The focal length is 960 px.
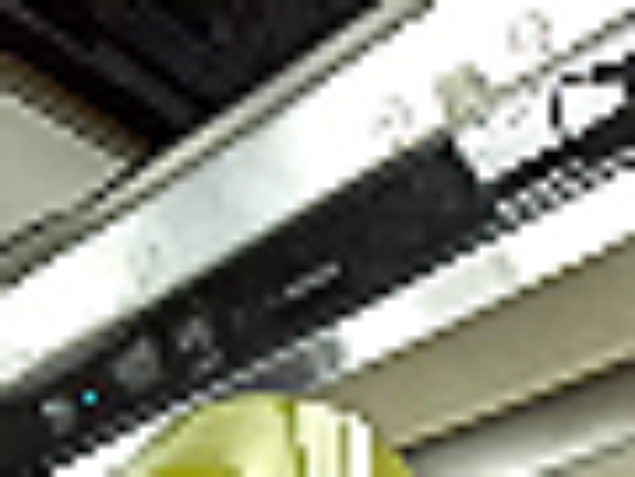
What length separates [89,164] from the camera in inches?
29.54

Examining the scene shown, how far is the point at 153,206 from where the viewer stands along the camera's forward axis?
412 millimetres

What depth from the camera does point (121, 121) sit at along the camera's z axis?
2.519 feet

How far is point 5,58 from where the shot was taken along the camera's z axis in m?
0.685

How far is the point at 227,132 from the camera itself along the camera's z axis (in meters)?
0.398

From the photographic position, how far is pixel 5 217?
0.785m
